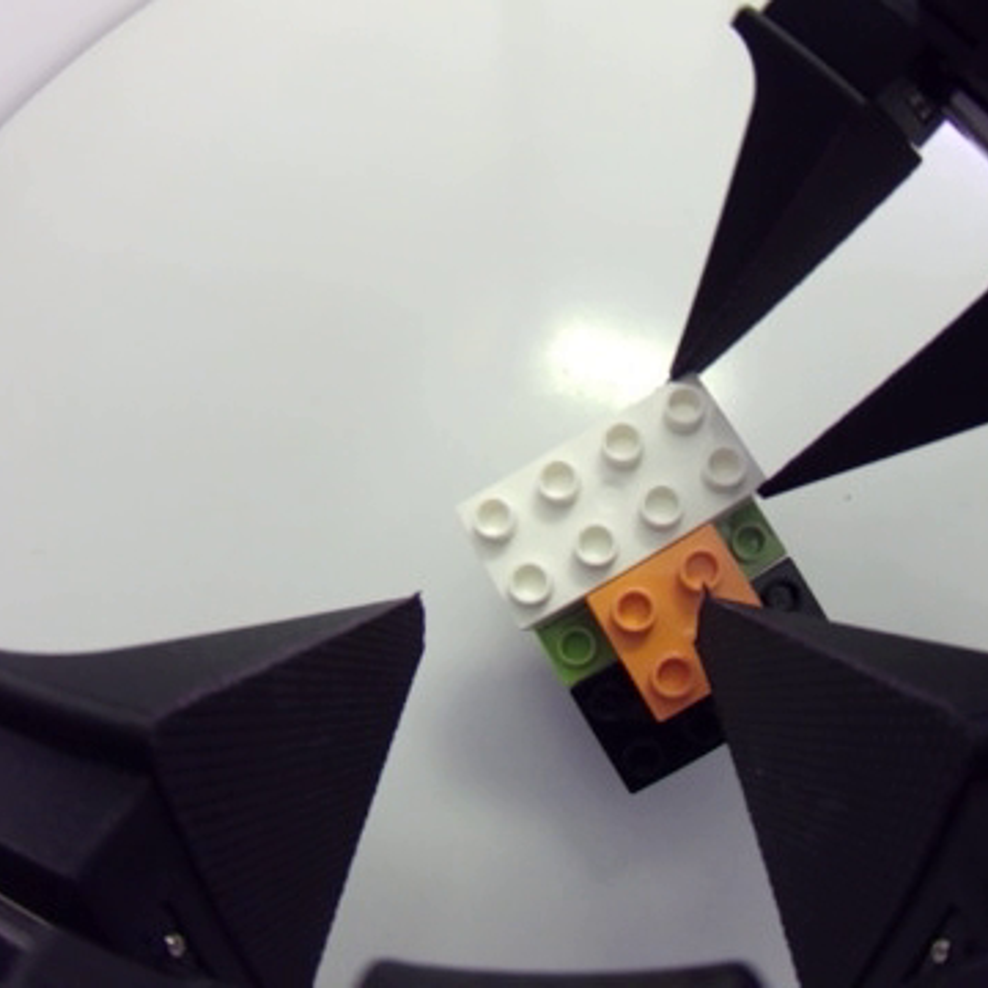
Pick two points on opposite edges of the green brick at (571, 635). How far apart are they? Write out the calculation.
Physical size: about 1.5 cm
Edges: (560, 613), (591, 675)
Size in pixels = sqrt((591 - 560)^2 + (675 - 613)^2) = 69 px
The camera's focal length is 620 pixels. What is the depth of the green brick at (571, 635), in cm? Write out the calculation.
Depth = focal length * physical size / size in pixels = 620 * 1.5 / 69 = 13.5 cm
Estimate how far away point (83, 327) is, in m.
0.24
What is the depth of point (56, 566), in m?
0.19
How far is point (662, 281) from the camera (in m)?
0.25
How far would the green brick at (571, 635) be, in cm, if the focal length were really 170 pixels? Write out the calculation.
Depth = focal length * physical size / size in pixels = 170 * 1.5 / 69 = 3.7 cm
